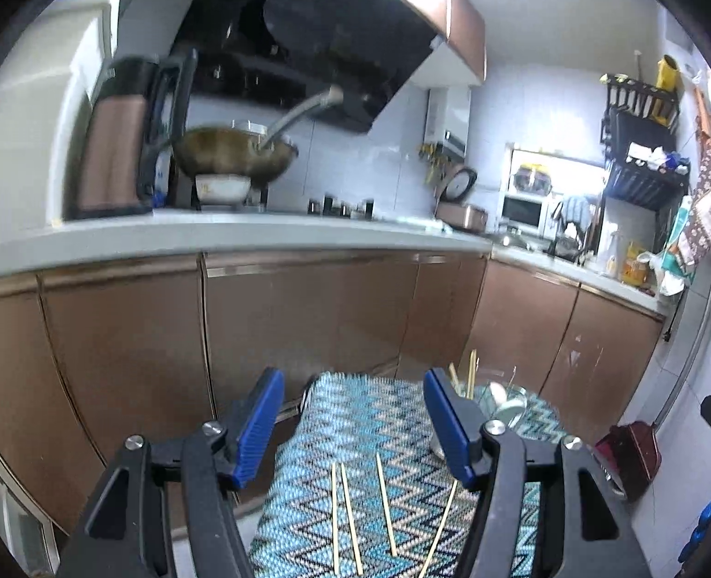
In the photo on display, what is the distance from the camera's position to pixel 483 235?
127.4 centimetres

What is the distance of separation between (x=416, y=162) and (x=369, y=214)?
84.3 cm

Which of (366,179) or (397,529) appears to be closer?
(397,529)

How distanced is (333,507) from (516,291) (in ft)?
3.710

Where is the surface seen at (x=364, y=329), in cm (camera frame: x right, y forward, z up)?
(2.2, 68.2, -9.8)

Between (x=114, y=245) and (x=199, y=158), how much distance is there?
32.1 cm

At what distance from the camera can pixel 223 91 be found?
669 mm

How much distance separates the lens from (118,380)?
29.5 cm

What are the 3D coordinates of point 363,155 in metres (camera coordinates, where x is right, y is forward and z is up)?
(0.037, 1.240, 0.634)

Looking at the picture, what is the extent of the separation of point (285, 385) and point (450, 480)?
14.68 inches

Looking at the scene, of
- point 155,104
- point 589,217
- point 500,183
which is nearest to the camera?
point 155,104

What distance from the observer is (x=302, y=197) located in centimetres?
109.4

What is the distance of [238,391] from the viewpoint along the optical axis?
0.471 metres

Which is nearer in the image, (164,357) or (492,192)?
(164,357)

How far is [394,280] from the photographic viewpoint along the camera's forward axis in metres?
0.709

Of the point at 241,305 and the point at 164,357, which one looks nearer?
the point at 164,357

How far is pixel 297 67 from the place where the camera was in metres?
0.699

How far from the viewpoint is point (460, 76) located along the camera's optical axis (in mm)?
1077

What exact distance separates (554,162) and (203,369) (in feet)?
6.660

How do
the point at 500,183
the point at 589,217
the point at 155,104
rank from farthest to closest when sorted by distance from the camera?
1. the point at 500,183
2. the point at 589,217
3. the point at 155,104

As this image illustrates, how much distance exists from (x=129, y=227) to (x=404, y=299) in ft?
2.183

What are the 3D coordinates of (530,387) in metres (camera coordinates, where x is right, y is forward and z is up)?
(0.808, 1.068, -0.449)

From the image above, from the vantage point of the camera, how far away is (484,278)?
1210 millimetres
